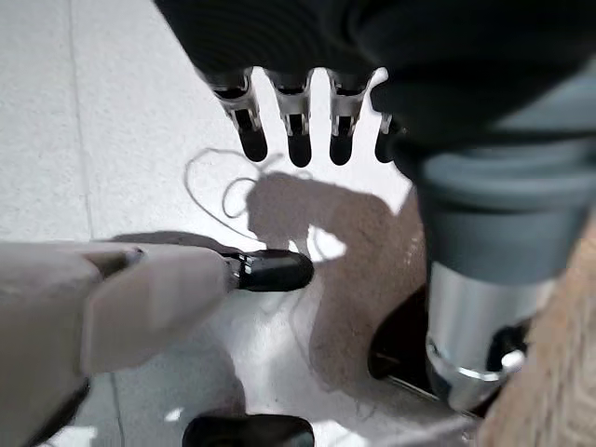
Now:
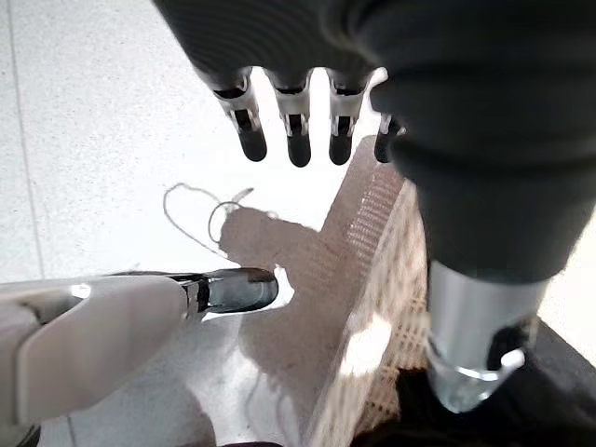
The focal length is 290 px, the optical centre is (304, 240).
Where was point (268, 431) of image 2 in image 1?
[295, 406]
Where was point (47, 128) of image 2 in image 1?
[101, 101]
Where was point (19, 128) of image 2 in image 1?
[74, 100]
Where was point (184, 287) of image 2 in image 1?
[228, 262]
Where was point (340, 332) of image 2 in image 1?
[370, 320]
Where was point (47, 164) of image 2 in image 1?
[100, 136]
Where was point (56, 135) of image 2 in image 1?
[109, 109]
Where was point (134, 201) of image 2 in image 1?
[180, 177]
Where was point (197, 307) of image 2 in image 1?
[238, 283]
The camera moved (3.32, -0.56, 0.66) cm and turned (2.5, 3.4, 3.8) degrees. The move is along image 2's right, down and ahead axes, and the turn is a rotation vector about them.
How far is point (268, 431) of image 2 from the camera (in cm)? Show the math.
Same point in image 1: (295, 406)
Lens distortion: small
Without the rotation = (295, 406) rotated by (-2.5, -3.4, -3.8) degrees = (289, 425)
Parallax in x = 289 - 268 = 21 px
Pixels from centre = 289 - 304 = -15 px
Depth = (focal length * move right - pixels from centre * move ahead) / parallax = (290 * 3.32 - (-15) * 0.66) / 21 = (962.8 - (-9.9)) / 21 = 972.7 / 21 = 46.3 cm
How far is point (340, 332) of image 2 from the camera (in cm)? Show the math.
Same point in image 1: (370, 320)
Lens distortion: small
Without the rotation = (370, 320) rotated by (-2.5, -3.4, -3.8) degrees = (358, 329)
Parallax in x = 358 - 340 = 18 px
Pixels from centre = 358 - 304 = 54 px
Depth = (focal length * move right - pixels from centre * move ahead) / parallax = (290 * 3.32 - 54 * 0.66) / 18 = (962.8 - 35.64) / 18 = 927.16 / 18 = 51.5 cm
